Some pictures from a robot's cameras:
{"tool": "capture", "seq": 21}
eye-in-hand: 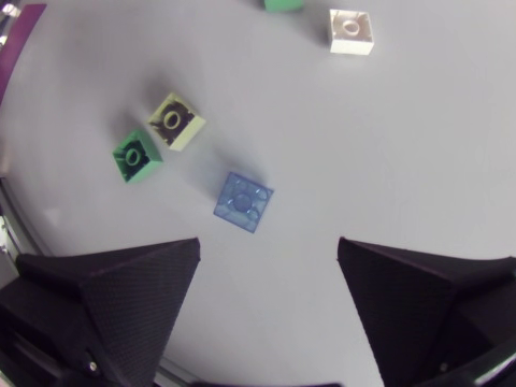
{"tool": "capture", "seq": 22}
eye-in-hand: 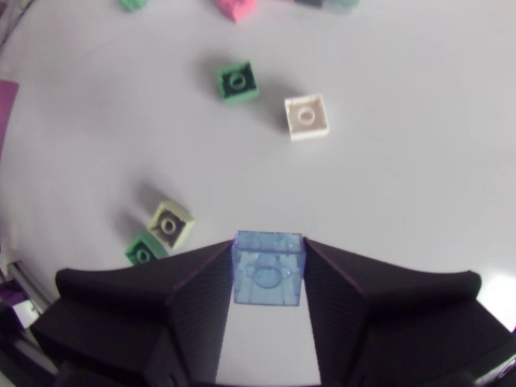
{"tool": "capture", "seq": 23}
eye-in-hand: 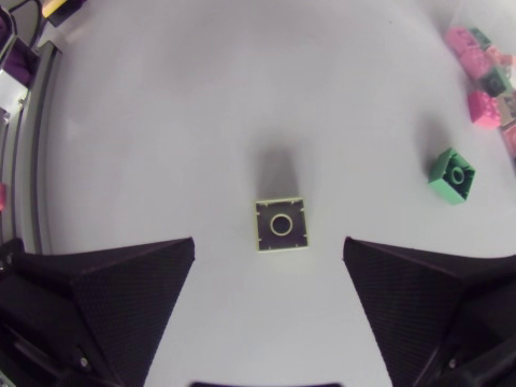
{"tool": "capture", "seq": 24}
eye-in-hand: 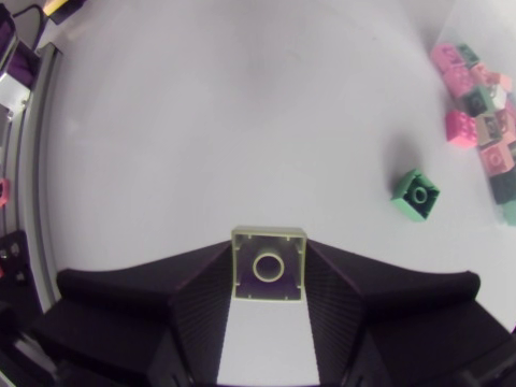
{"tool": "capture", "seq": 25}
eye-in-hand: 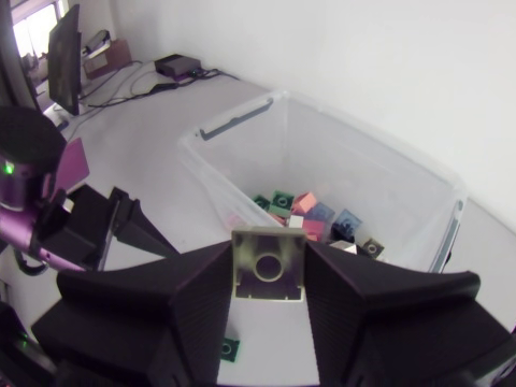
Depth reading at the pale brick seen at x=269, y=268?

10.7 cm

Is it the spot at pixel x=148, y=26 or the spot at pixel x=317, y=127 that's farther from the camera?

The spot at pixel x=148, y=26

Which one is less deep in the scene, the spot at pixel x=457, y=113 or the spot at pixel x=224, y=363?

The spot at pixel x=224, y=363

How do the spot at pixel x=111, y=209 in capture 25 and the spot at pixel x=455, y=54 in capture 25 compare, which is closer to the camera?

The spot at pixel x=111, y=209 in capture 25

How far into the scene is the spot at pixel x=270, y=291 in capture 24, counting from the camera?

10.4 cm

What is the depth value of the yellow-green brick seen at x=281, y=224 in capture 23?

14.9 cm

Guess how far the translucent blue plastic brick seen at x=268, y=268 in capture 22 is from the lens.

10.1 cm

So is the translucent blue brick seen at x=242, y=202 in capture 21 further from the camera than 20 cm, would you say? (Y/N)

N

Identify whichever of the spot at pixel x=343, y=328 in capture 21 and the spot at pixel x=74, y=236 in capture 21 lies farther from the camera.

The spot at pixel x=74, y=236 in capture 21

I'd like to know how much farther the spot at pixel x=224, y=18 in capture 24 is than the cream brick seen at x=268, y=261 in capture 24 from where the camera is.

12.6 cm

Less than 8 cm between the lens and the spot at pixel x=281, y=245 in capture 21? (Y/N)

N

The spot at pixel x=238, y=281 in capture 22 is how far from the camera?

10.3 cm

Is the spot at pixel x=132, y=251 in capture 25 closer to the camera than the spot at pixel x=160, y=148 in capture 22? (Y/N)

N

